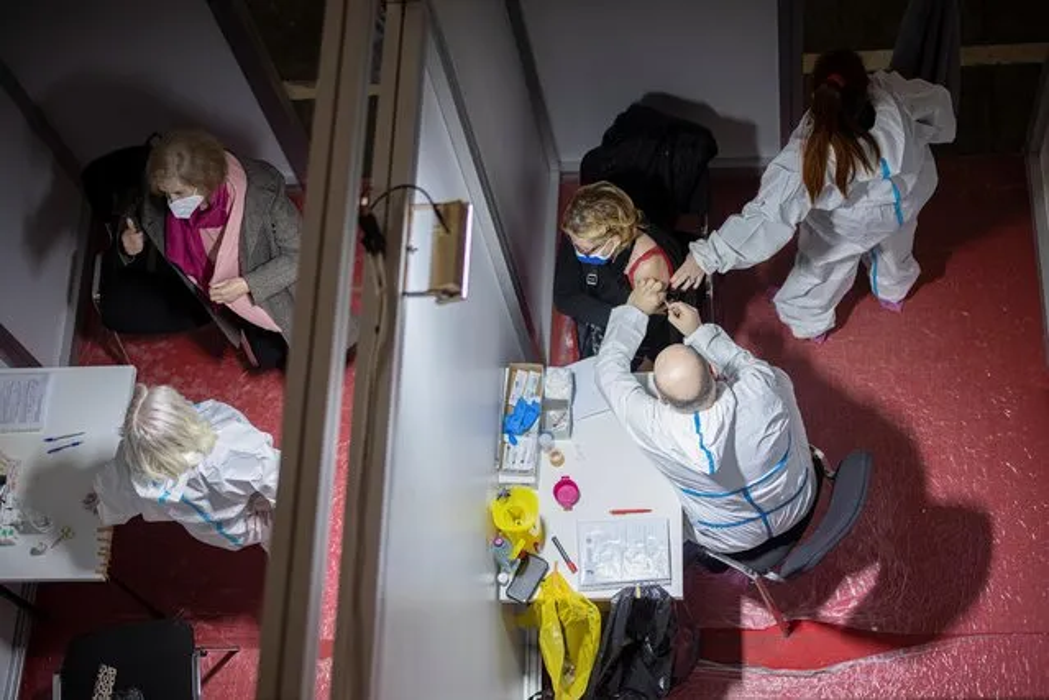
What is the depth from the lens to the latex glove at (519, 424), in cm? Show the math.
Opposite edges: (538, 402), (507, 442)
True size across the view ≈ 14.3 cm
Size in pixels = sqrt((538 - 507)^2 + (442 - 402)^2) = 51 px
Focal length ≈ 1150 px
Distance = focal length * true size / size in pixels = 1150 * 14.3 / 51 = 322.5 cm
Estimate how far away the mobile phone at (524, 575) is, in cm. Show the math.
Opposite edges: (539, 555), (515, 601)
True size across the view ≈ 13.8 cm
Size in pixels = sqrt((539 - 515)^2 + (601 - 555)^2) = 52 px
Distance = focal length * true size / size in pixels = 1150 * 13.8 / 52 = 305.2 cm
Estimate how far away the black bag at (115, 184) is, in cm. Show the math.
Opposite edges: (157, 133), (94, 219)
True size across the view ≈ 34.4 cm
Size in pixels = sqrt((157 - 94)^2 + (219 - 133)^2) = 107 px
Distance = focal length * true size / size in pixels = 1150 * 34.4 / 107 = 369.7 cm
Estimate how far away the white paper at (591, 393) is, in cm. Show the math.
Opposite edges: (577, 361), (592, 416)
True size across the view ≈ 16.2 cm
Size in pixels = sqrt((592 - 577)^2 + (416 - 361)^2) = 57 px
Distance = focal length * true size / size in pixels = 1150 * 16.2 / 57 = 326.8 cm
